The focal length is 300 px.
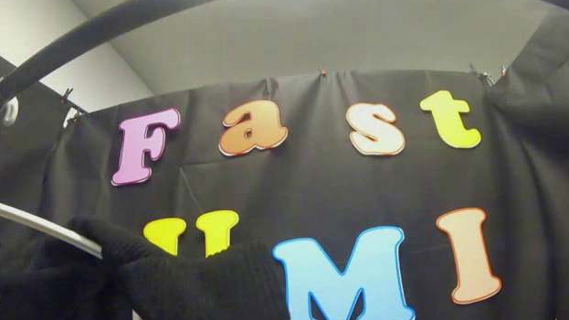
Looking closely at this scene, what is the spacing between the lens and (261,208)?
0.779 m

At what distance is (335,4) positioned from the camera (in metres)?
1.984

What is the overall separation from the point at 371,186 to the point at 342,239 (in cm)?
18.8

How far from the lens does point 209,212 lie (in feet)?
2.589

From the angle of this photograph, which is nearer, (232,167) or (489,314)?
(489,314)

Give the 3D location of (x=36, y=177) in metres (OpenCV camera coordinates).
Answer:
(-1.025, 0.027, 0.890)

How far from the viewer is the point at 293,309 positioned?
60.2 centimetres

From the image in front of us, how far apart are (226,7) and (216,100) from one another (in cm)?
140.0

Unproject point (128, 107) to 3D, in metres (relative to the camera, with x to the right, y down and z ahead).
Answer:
(-0.678, -0.291, 1.149)

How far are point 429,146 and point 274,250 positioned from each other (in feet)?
1.935

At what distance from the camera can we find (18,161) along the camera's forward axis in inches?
32.10

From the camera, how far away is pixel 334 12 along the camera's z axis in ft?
6.743

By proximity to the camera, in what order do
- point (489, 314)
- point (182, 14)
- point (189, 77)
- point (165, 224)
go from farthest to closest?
point (189, 77), point (182, 14), point (165, 224), point (489, 314)

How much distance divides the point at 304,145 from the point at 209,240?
16.67 inches

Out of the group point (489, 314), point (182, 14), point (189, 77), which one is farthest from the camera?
point (189, 77)

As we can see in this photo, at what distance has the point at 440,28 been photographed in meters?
2.079

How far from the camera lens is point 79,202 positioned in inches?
34.43

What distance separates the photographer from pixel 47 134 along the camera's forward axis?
100.6 cm

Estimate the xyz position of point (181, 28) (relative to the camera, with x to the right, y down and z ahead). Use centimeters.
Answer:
(-79.7, -125.2, 206.4)

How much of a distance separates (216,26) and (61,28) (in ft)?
4.259

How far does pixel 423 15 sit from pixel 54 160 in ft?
9.057

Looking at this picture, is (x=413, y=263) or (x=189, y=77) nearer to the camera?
(x=413, y=263)
